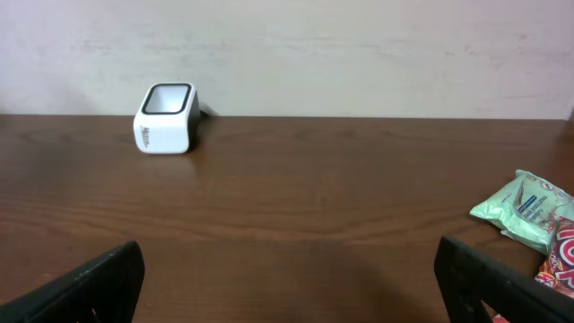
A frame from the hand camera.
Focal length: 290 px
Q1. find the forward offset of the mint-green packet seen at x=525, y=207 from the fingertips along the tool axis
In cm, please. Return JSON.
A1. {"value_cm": 20.8}

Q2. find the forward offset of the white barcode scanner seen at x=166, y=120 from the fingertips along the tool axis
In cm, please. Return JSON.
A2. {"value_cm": 36.6}

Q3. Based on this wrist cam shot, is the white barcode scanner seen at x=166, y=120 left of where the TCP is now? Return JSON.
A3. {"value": true}

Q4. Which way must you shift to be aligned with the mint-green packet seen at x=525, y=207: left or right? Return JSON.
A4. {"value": "right"}

